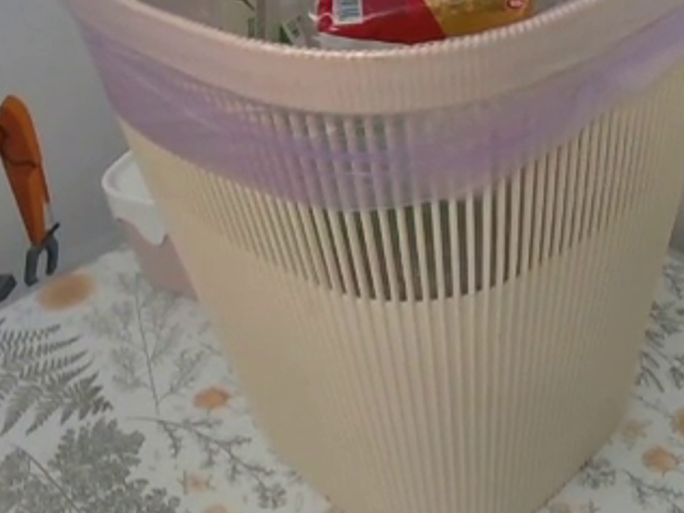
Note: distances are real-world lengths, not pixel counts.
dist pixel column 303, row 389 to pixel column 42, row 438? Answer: roughly 23.8 centimeters
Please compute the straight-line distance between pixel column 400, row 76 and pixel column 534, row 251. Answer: roughly 9.6 centimeters
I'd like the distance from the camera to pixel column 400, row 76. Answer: roughly 25.1 centimeters
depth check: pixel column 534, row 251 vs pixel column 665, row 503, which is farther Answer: pixel column 665, row 503
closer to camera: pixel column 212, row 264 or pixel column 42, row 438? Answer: pixel column 212, row 264
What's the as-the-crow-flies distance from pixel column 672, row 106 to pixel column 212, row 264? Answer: roughly 20.7 centimeters
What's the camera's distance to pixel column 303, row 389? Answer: roughly 40.5 centimeters
